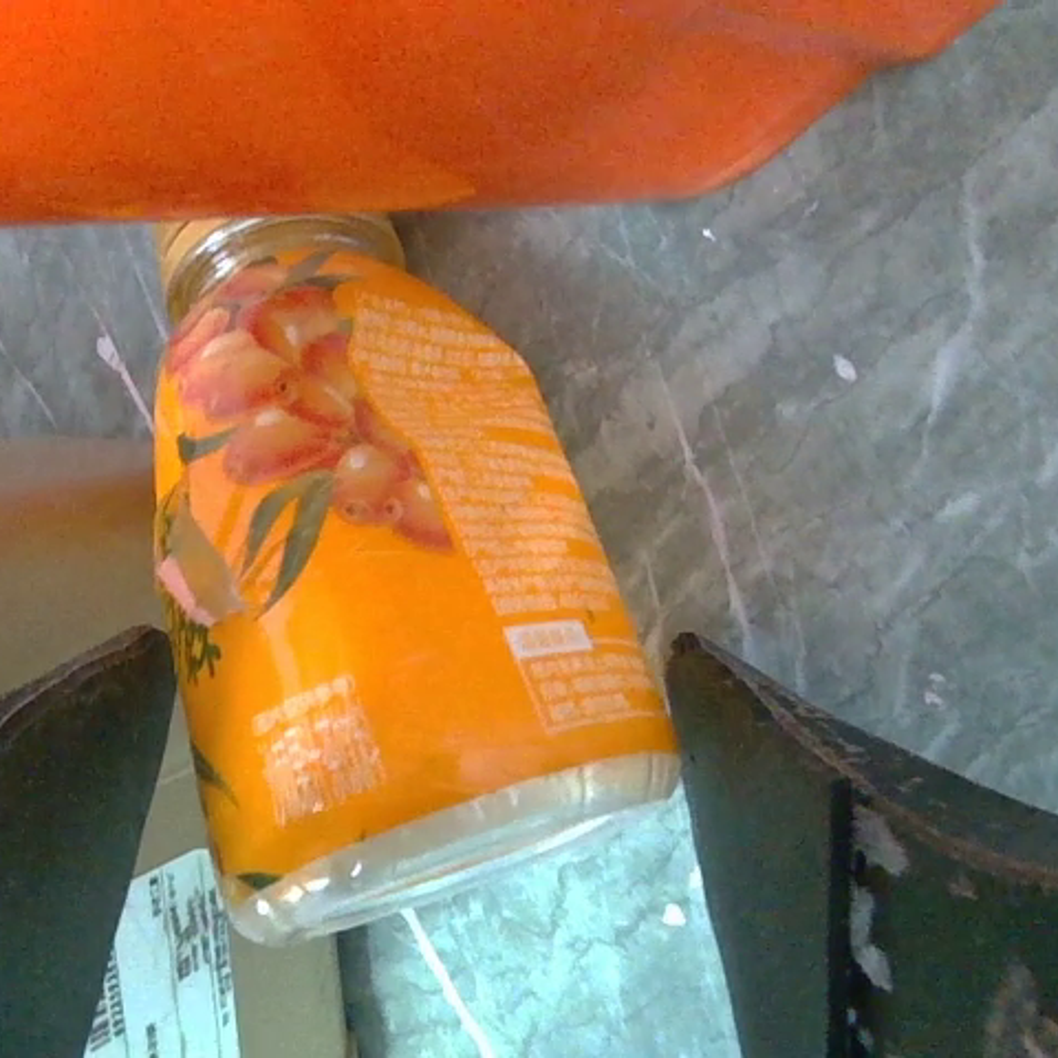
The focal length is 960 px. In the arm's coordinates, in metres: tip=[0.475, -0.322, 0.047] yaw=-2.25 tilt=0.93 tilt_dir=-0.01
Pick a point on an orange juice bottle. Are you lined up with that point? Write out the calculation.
Orange juice bottle: pixel (430, 728)
Going straight down, the gripper lands at: (419, 646)
Offset right in the picture ≈ 0.027 m
Offset up in the picture ≈ 0.004 m
Picture right, in the arm's axes = (cos(yaw), sin(yaw)) = (cos(-2.25), sin(-2.25)) = (-0.628, -0.778)
Picture up, in the arm's axes = (-sin(yaw), cos(yaw)) = (0.778, -0.628)
Move = offset right * picture right + offset up * picture up = 0.027 * (-0.628, -0.778) + 0.004 * (0.778, -0.628) = (-0.014, -0.024) m
New position = tip + move = (0.475, -0.322) + (-0.014, -0.024) = (0.461, -0.346) m
Length of the move = sqrt((-0.014)^2 + (-0.024)^2) = 0.028 m
Lined up (within 0.02 m)? 0.028 >= 0.02, so no
